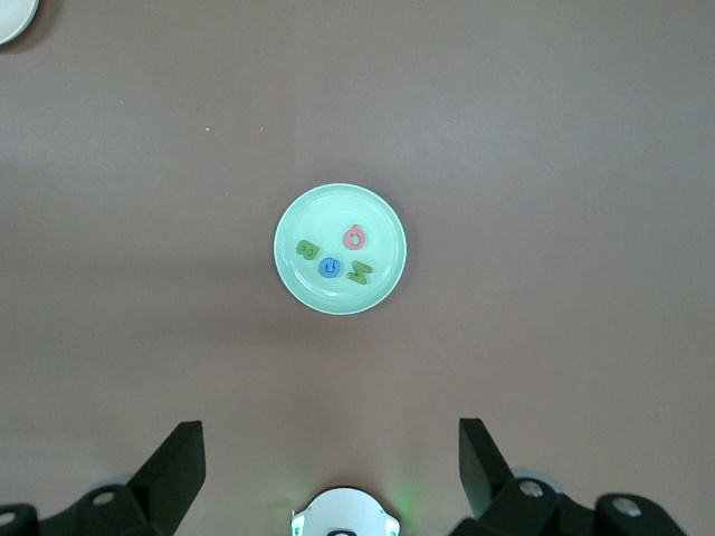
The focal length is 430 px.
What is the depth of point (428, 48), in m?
0.615
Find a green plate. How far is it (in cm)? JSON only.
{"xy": [341, 245], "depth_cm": 66.7}
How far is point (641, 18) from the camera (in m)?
0.600
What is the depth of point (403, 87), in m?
0.626
